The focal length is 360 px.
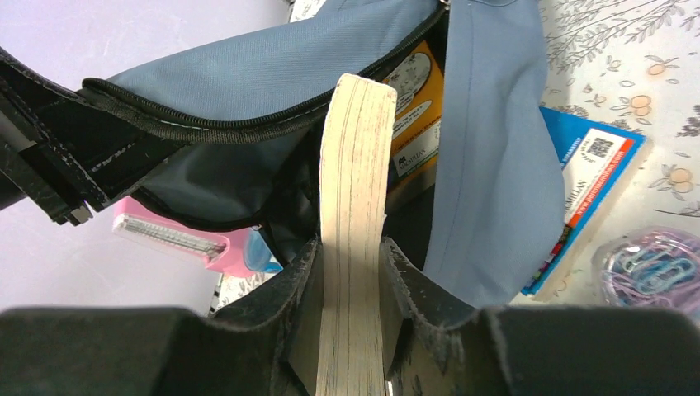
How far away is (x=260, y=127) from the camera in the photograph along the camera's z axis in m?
0.195

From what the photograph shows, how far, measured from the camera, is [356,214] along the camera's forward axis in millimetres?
135

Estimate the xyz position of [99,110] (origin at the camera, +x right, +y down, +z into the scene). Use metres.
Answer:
(-0.142, -0.051, 0.197)

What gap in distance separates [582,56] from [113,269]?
703mm

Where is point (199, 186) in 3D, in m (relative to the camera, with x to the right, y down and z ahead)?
(-0.122, -0.013, 0.281)

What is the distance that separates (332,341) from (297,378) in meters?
0.057

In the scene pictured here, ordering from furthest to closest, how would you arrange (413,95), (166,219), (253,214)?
(166,219), (253,214), (413,95)

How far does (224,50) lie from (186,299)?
1.958ft

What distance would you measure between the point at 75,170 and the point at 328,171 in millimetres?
161

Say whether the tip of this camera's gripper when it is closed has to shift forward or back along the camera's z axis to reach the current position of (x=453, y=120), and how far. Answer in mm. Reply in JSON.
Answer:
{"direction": "forward", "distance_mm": 59}

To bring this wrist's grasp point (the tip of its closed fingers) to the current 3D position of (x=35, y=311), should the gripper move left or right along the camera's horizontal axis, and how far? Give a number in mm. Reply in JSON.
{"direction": "left", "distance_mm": 30}

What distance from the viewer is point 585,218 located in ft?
0.779

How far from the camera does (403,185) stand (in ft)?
0.964

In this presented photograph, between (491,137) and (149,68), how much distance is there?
0.668 feet

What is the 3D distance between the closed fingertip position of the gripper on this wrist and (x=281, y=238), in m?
0.213

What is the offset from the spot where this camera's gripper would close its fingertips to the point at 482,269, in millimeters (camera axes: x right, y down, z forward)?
(80, 23, 70)

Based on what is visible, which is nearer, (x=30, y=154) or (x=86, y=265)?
(x=30, y=154)

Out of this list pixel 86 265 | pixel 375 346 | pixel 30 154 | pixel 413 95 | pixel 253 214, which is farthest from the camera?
pixel 86 265

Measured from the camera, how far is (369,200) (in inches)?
5.32

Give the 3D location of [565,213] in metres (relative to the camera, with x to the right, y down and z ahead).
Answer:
(0.146, 0.008, 0.245)

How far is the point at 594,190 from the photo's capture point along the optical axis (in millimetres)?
237

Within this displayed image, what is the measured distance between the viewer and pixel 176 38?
2.081 feet

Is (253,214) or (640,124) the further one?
(253,214)

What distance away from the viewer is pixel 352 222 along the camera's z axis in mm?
134

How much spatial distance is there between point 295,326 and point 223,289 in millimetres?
592

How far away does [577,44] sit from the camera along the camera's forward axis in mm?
290

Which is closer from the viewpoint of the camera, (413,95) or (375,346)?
(375,346)
